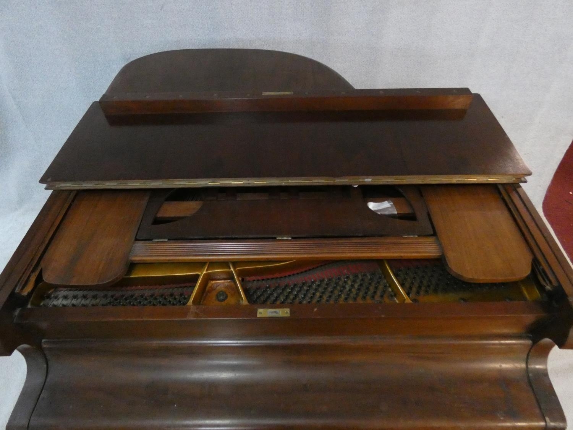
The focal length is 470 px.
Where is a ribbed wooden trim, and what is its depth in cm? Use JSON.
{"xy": [284, 250], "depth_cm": 130.1}
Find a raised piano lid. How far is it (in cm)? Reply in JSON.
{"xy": [274, 132], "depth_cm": 153.6}
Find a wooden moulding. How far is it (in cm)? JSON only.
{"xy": [286, 99], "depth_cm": 161.6}
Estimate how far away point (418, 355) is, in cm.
130.9
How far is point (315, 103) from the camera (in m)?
1.618
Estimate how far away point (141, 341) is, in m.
1.309
